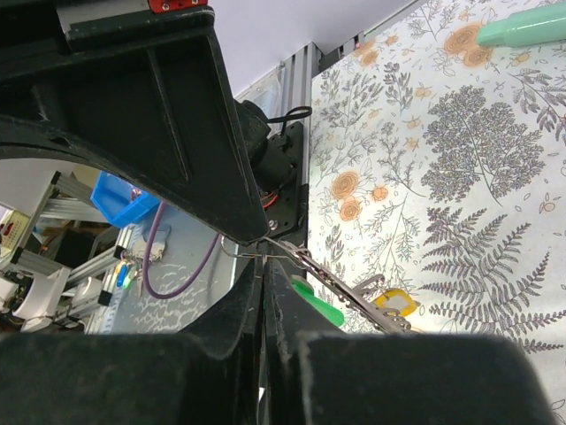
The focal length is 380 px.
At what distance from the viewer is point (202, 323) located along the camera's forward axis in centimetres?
8.1

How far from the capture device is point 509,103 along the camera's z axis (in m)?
0.378

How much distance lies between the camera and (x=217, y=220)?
147 millimetres

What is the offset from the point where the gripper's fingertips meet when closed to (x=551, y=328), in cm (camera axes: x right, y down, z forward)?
(19.3, 6.1, 12.1)

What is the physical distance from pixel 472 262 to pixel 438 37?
0.312 meters

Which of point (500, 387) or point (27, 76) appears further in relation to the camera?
point (27, 76)

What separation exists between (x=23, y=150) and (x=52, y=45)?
0.049m

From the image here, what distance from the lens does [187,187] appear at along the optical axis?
144 millimetres

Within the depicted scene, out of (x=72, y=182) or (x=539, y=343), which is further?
(x=72, y=182)

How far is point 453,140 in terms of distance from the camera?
1.317 feet

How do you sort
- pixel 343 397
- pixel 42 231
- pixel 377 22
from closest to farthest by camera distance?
pixel 343 397, pixel 377 22, pixel 42 231

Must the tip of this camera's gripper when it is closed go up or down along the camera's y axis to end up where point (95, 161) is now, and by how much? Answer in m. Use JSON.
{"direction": "up", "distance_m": 0.039}

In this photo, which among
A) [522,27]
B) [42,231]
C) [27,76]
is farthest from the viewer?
[42,231]

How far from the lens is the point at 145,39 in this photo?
0.424 ft

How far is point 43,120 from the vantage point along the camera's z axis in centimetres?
12.4

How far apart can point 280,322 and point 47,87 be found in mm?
112

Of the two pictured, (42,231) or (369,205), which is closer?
(369,205)

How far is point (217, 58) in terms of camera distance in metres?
0.139

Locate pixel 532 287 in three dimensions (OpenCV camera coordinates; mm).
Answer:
(185, 56, 289)

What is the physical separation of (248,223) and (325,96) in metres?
0.494

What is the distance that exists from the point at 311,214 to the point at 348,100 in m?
0.186

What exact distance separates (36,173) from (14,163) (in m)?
0.121

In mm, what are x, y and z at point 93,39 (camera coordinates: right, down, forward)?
(-61, -56, 120)

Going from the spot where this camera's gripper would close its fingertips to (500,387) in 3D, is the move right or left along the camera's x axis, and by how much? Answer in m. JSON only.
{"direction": "right", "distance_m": 0.025}

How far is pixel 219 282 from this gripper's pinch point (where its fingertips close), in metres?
0.419

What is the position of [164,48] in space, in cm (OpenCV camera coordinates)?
(-4.2, -5.8, 13.3)

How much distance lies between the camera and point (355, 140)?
503mm
